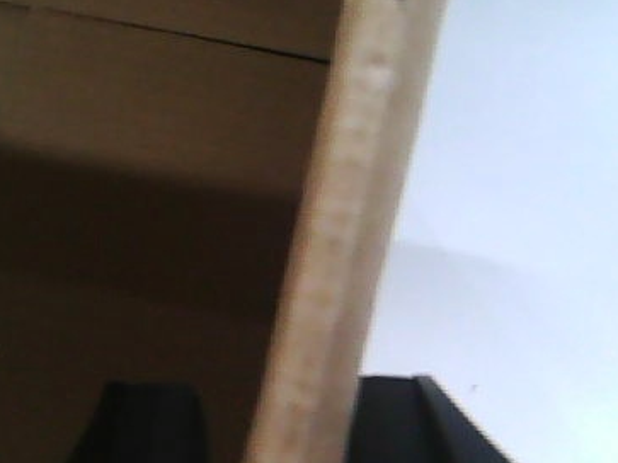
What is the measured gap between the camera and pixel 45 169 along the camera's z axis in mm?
338

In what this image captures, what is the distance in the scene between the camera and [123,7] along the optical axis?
12.80 inches

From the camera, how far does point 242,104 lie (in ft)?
1.107

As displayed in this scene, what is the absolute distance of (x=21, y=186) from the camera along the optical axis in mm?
338

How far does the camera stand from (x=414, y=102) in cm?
8.6

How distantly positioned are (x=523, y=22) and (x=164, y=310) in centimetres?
25.0

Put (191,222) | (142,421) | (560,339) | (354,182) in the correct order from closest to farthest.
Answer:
(354,182) → (142,421) → (191,222) → (560,339)

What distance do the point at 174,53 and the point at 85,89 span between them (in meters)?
0.040

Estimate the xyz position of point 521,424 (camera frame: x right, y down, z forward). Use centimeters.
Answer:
(9.8, 8.9, 40.1)

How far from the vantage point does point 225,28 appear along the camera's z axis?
0.321 metres

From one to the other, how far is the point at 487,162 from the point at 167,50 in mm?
177

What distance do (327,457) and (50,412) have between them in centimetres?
26.2

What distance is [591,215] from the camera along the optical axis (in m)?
0.424

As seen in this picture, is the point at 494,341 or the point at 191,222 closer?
the point at 191,222

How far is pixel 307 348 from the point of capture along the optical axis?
8.2 cm

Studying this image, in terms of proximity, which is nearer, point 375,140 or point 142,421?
point 375,140

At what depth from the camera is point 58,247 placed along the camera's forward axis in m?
0.334

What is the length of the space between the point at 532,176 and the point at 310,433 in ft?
1.202

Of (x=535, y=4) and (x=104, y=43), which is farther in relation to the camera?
(x=535, y=4)

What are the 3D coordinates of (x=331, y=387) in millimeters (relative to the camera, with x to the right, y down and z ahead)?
(2, 15, 83)

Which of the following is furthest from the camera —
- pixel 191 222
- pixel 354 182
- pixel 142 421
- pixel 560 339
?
pixel 560 339

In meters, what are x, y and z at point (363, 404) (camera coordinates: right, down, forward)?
(0.007, 0.021, 0.104)

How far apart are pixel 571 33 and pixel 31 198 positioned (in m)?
0.286
